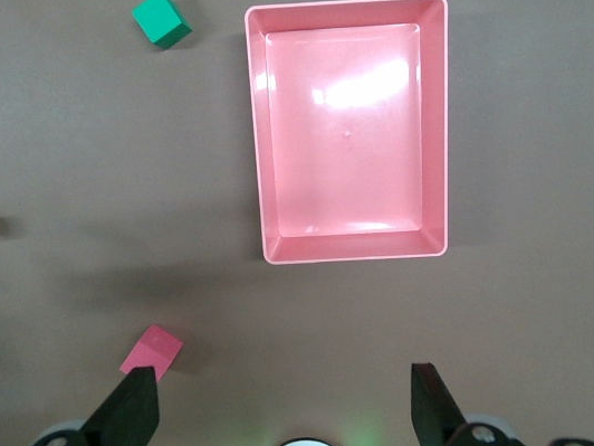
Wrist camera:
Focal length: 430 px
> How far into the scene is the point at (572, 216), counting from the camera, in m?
Looks like 0.637 m.
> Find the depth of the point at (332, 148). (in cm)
The point at (332, 148) sits about 63.6 cm away.
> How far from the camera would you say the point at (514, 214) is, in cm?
64.1 cm from the camera.
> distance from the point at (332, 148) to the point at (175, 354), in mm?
I'd say 403 mm.
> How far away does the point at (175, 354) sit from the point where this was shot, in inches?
27.1 in, roughly.
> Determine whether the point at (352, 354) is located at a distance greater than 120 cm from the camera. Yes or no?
No
